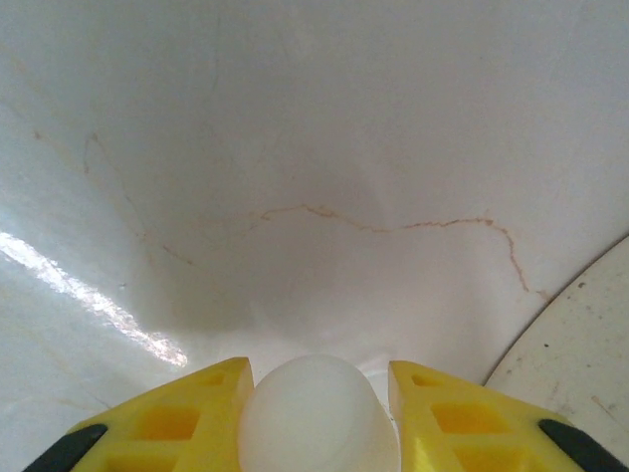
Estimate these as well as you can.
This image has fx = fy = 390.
Input: In terms of distance from the camera, by what margin does the spot at (530,367) exceed the spot at (553,22)?
[A] 33 mm
[B] 49 mm
Output: [B]
Input: Depth estimate for the white cap near (317,415), please.
[A] 168 mm
[B] 79 mm
[C] 769 mm
[D] 360 mm
Output: [B]
Input: Can you tell how far the spot at (277,15) is from the camera?
[A] 15 mm
[B] 139 mm
[C] 31 mm
[D] 65 mm
Output: [D]
Input: The spot at (507,26) and the white cap near (317,415): distance?
[A] 88 mm
[B] 54 mm
Output: [A]
Input: How far back from the lens is the spot at (497,172)?
[A] 97 mm
[B] 52 mm
[C] 28 mm
Output: [A]
Input: Need depth of the spot at (178,171) from the camera.
[A] 33 mm
[B] 15 mm
[C] 73 mm
Output: [C]
